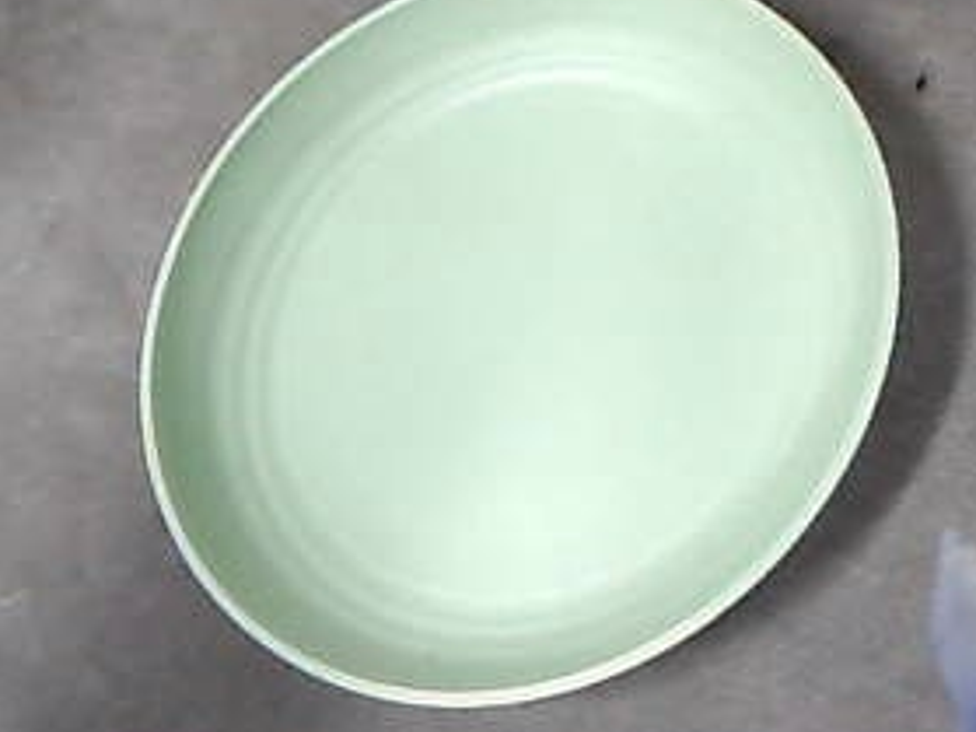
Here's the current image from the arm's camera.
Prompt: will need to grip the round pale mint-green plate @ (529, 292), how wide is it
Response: About 19.5 centimetres

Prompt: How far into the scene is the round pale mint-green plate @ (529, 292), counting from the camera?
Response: About 40.4 centimetres

